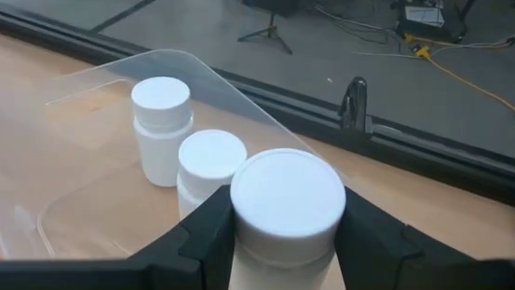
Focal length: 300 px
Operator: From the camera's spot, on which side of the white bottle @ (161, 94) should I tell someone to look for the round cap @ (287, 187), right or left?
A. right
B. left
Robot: A
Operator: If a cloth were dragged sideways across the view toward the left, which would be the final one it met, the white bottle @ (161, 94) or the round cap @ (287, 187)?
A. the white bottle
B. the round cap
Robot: A
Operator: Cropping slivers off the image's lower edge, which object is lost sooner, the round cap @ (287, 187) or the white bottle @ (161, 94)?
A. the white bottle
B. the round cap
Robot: B
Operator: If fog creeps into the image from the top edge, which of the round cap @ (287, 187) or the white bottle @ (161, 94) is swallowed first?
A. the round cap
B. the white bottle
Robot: B
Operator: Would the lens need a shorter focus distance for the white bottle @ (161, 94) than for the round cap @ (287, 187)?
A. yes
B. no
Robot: B
